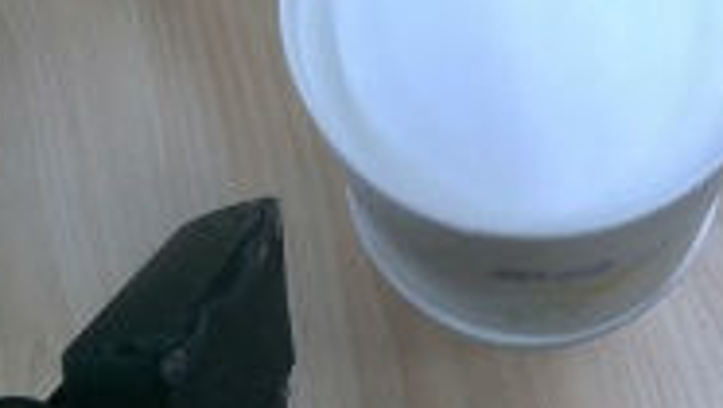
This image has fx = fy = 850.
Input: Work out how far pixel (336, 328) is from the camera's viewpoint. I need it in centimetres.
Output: 27.1 centimetres from the camera.
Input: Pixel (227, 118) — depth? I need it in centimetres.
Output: 29.1 centimetres from the camera.
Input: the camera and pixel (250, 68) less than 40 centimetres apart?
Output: Yes.
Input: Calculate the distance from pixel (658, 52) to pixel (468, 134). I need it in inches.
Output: About 1.0 inches, straight-line.
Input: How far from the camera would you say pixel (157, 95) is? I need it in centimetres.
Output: Pixel (157, 95) sits about 29.8 centimetres away.
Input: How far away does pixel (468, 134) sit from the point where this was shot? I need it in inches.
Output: 4.1 inches.
